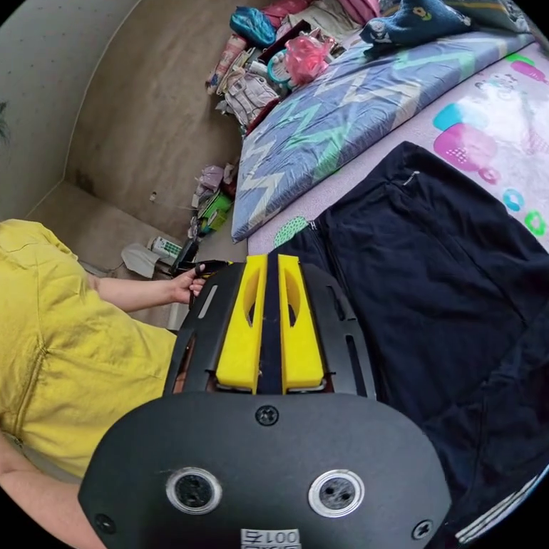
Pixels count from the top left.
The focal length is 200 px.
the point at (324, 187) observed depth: 24 inches
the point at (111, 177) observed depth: 94 inches
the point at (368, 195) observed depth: 18 inches
